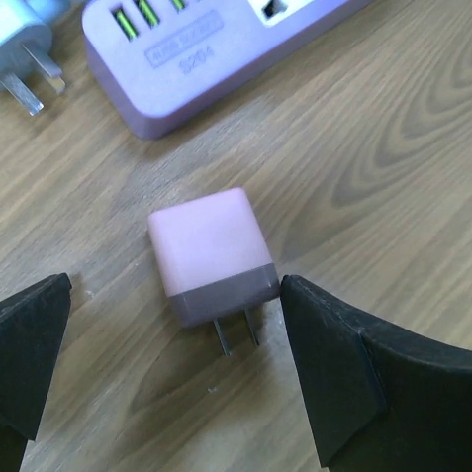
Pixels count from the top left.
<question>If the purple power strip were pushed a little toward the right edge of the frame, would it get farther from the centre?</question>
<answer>no</answer>
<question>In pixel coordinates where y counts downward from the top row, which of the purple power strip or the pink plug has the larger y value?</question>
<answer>the pink plug</answer>
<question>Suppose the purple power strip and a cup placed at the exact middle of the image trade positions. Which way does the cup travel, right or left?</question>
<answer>left</answer>
